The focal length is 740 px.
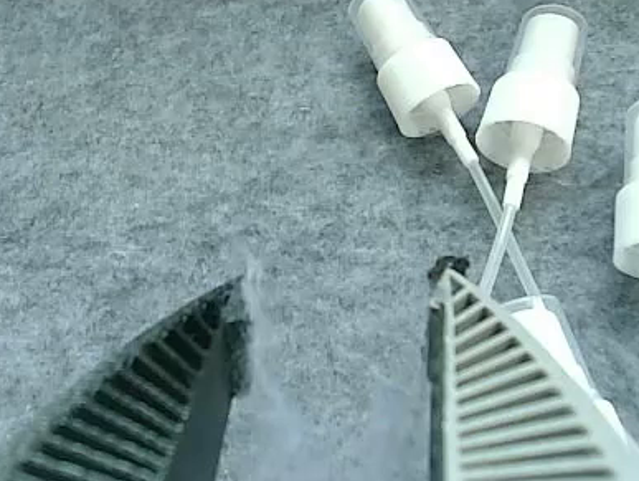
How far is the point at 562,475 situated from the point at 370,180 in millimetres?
125

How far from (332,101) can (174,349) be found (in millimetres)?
118

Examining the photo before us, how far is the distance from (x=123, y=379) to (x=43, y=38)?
0.178m

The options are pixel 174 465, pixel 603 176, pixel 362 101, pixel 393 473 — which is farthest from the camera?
pixel 362 101

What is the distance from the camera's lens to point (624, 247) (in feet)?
0.564

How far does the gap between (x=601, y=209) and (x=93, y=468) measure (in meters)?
0.144

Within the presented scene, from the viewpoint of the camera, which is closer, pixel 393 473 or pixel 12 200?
pixel 393 473

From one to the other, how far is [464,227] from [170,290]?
0.079 m

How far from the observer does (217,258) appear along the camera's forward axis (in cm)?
20.1

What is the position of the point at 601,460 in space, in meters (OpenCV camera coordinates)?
(0.031, 0.024, 0.087)

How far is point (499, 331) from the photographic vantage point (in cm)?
11.6

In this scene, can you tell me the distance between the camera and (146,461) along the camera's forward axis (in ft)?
0.308

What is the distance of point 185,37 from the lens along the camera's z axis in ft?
0.770

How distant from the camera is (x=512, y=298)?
18.5cm

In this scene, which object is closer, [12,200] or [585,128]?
[585,128]

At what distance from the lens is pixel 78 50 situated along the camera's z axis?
0.240 metres

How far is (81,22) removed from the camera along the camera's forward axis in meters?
0.245

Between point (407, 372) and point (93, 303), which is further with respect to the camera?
point (93, 303)

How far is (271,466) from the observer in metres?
0.178

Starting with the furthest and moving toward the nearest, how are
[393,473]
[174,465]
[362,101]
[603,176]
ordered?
[362,101], [603,176], [393,473], [174,465]

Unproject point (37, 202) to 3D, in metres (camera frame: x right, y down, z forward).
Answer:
(-0.084, -0.011, 0.218)

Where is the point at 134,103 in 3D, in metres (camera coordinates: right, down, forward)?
(-0.058, -0.043, 0.227)
